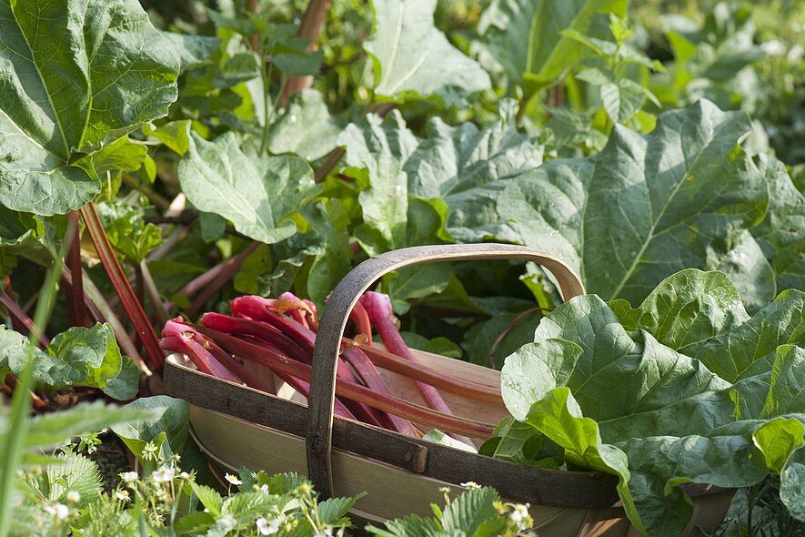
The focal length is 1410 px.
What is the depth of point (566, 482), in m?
1.177
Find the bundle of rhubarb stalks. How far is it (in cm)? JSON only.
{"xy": [356, 360], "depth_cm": 136.2}
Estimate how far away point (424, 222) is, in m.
1.579
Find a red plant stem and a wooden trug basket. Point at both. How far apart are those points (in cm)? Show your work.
Red plant stem: pixel (354, 389), depth ≈ 129.5 cm
Wooden trug basket: pixel (408, 460), depth ≈ 119.7 cm
Offset in the image plane ≈ 7.7 cm
Depth offset = 129.5 - 119.7 = 9.8 cm
Straight-line distance = sqrt(offset in the image plane^2 + depth offset^2) = sqrt(7.7^2 + 9.8^2) = 12.5 cm
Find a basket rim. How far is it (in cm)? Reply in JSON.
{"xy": [403, 446], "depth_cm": 119.8}
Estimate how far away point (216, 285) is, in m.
1.670
